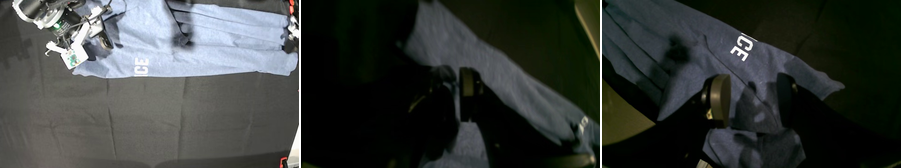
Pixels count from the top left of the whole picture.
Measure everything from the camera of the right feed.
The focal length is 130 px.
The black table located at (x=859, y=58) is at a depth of 0.25 meters.
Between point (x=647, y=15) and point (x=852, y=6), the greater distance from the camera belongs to point (x=852, y=6).
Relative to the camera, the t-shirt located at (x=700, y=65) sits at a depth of 0.18 meters.
